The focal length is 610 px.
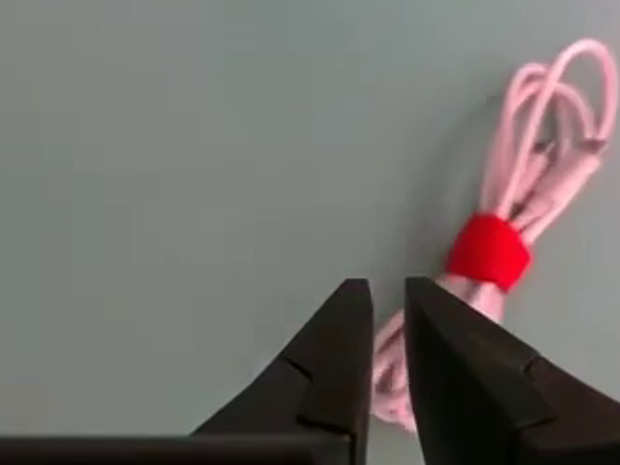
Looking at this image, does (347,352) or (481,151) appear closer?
(347,352)

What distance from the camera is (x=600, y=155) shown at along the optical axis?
18.1cm

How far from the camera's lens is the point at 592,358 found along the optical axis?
0.18 m

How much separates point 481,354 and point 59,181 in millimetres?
142

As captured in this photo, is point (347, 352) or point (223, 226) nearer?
point (347, 352)

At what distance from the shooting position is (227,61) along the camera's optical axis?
7.42 inches

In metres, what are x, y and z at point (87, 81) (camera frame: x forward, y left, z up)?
(0.184, 0.066, 0.045)

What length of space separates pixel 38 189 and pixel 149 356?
5.7cm

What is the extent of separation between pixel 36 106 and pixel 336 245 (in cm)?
9.7

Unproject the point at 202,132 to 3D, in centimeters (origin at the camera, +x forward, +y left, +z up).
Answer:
(18.4, 3.2, 3.0)

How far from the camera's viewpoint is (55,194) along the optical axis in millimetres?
177

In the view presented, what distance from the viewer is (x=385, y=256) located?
181 mm

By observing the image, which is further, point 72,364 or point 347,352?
point 72,364

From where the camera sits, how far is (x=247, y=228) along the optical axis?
0.18 m

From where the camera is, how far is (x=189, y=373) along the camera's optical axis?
6.74 inches

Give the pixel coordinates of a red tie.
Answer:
(490, 251)

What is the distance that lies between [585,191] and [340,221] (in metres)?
0.08

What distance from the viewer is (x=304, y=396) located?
65 mm
